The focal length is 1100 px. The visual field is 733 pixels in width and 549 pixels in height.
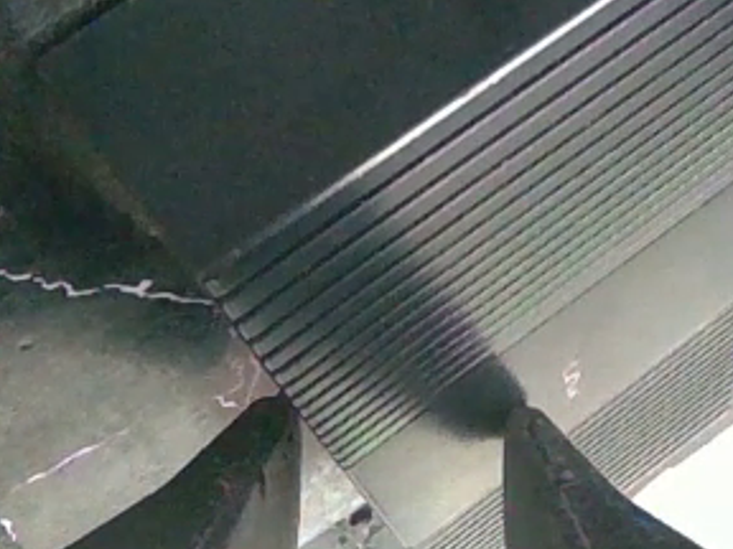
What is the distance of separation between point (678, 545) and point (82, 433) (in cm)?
7.6

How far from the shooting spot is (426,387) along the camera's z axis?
0.385 ft

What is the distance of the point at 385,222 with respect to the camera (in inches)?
3.55

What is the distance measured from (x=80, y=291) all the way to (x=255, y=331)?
3.4 centimetres

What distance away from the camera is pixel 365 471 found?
12.5cm

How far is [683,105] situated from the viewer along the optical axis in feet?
0.345

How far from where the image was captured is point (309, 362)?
100 mm

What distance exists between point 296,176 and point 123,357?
5.6 centimetres

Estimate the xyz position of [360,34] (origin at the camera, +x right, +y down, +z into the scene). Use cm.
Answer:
(0.0, -1.9, 8.8)

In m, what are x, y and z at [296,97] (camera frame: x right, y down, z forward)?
(-0.005, -0.014, 0.086)

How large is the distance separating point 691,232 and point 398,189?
0.182 ft

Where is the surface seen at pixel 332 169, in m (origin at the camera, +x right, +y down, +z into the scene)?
(-0.002, -0.008, 0.083)

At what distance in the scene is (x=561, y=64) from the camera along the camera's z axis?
8.8 centimetres

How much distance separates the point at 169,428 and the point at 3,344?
36mm

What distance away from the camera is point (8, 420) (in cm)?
12.7

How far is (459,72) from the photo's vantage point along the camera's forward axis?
85 millimetres

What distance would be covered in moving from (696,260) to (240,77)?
0.073m

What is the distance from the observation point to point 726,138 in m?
0.117
